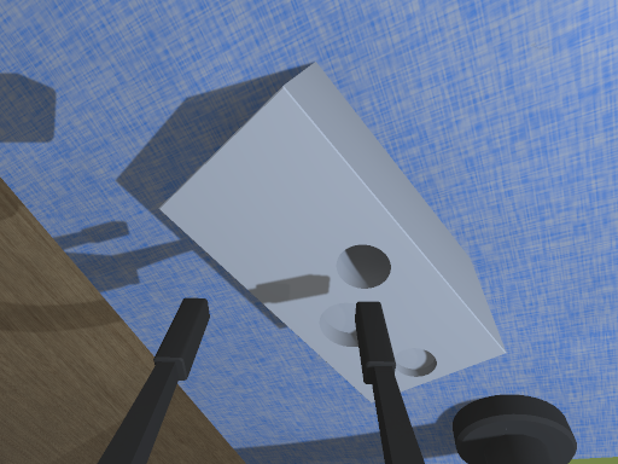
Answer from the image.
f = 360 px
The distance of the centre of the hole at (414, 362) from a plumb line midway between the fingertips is 3.1 inches.
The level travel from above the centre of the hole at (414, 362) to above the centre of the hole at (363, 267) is 2.5 inches.
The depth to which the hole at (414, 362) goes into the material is 0.2 inches.
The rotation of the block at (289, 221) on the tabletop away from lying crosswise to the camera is 48 degrees.
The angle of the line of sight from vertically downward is 32 degrees.
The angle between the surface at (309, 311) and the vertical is 90 degrees.
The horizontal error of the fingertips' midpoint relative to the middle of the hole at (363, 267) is 1.2 inches.
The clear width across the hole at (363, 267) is 0.9 inches.
